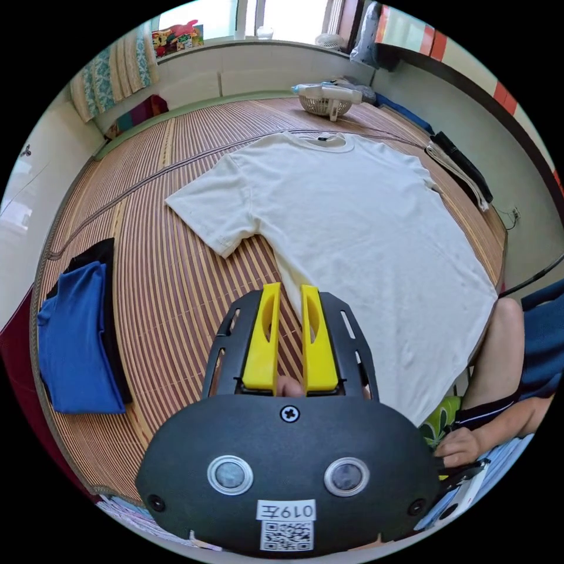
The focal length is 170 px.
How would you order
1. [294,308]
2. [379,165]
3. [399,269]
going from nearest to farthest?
[294,308] → [399,269] → [379,165]

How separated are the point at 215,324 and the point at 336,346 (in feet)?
0.542

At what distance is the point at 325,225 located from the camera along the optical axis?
0.246 meters

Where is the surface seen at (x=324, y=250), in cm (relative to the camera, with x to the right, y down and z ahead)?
(5.8, -5.3, 23.2)

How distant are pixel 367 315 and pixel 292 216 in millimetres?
183

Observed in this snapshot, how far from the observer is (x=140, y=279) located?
0.687 ft

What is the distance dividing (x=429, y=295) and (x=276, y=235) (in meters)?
0.289

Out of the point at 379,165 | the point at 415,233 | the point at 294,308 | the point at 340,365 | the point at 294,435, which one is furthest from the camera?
the point at 379,165

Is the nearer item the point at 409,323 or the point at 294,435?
the point at 294,435

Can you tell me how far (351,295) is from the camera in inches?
8.50

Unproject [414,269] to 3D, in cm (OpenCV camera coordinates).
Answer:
(23.5, -3.1, 24.3)

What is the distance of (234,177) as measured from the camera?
0.270 metres

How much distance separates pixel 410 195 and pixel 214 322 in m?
0.507

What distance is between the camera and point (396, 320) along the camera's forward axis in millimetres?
211

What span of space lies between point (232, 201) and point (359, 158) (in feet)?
1.169

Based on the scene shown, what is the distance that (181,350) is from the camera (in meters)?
0.180

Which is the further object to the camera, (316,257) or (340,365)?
(316,257)

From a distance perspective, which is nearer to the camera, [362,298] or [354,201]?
[362,298]

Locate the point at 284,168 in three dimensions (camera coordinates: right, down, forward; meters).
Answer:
(0.001, -0.236, 0.282)

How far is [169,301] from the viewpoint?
0.200m

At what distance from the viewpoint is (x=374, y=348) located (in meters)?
0.198

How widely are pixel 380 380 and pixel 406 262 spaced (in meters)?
0.201

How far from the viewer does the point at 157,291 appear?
0.204 m
